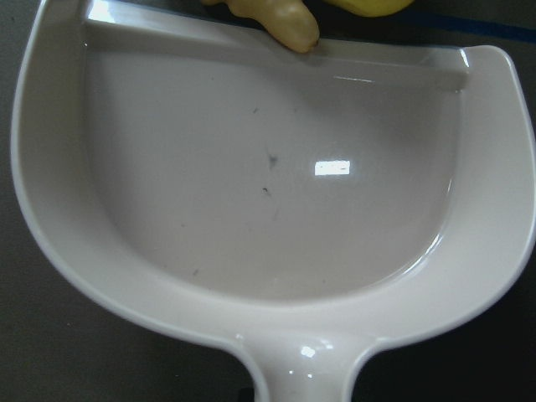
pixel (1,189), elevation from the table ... 0 mm
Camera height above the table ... 209 mm
